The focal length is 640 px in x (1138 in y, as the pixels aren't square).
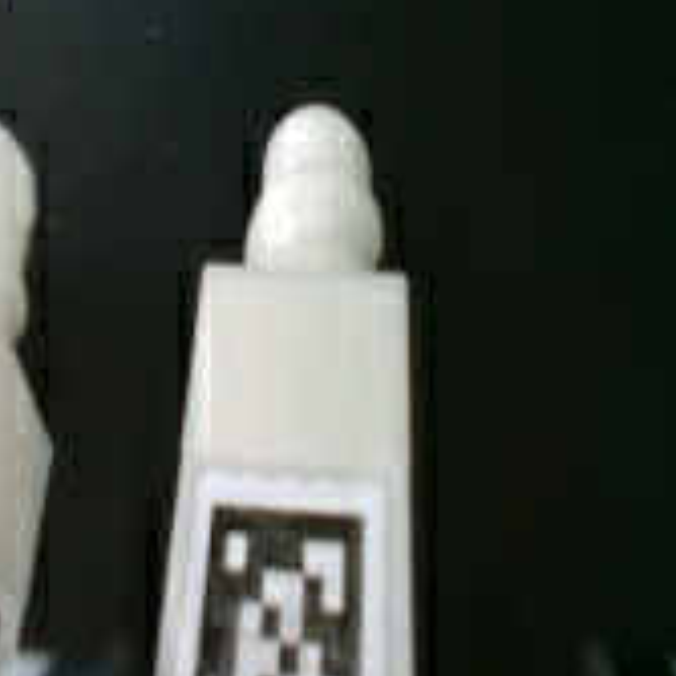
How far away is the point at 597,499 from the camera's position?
115mm

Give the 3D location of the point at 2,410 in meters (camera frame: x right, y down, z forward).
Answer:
(-0.053, 0.006, 0.099)

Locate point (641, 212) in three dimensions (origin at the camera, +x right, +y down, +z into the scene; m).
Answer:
(0.064, -0.015, 0.139)

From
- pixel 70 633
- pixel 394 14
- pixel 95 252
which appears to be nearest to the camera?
pixel 70 633

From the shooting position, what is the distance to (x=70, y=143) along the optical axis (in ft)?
0.48

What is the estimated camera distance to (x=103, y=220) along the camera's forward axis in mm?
138

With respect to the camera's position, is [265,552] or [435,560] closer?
[265,552]

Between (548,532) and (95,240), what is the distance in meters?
0.10

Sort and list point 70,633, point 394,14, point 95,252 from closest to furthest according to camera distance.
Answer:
point 70,633, point 95,252, point 394,14

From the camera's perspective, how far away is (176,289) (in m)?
0.13

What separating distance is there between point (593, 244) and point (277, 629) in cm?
9.0

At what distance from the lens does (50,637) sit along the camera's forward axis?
0.348 feet

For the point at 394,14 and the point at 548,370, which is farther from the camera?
the point at 394,14

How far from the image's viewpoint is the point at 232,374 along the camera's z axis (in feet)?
0.29

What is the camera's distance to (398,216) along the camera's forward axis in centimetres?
13.9

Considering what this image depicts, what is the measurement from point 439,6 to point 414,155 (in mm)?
31

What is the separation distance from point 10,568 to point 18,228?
0.112 feet

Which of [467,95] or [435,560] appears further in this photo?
[467,95]

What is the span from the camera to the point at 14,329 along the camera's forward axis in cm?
11.1

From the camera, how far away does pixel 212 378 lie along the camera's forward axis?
87mm

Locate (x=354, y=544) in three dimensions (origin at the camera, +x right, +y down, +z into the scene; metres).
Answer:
(0.002, 0.014, 0.079)

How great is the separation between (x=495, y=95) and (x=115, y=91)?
90 mm

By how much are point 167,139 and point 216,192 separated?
16 millimetres
